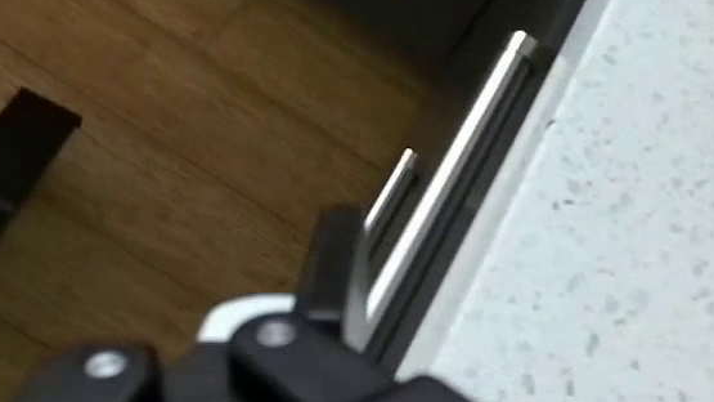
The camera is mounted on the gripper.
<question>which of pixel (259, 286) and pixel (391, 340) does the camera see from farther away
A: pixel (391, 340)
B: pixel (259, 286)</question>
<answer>B</answer>
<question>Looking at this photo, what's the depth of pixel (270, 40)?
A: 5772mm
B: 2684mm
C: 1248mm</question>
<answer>C</answer>
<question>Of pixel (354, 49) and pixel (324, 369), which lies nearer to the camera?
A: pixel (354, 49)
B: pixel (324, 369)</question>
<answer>B</answer>
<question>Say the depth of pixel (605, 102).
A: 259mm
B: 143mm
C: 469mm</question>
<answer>A</answer>
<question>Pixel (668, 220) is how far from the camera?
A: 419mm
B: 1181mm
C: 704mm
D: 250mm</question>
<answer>D</answer>
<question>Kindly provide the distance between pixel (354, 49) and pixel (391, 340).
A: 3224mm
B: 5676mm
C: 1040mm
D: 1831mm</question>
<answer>C</answer>
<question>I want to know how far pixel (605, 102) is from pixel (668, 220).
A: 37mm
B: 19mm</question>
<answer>A</answer>
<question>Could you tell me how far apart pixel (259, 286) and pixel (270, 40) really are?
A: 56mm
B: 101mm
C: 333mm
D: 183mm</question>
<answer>C</answer>
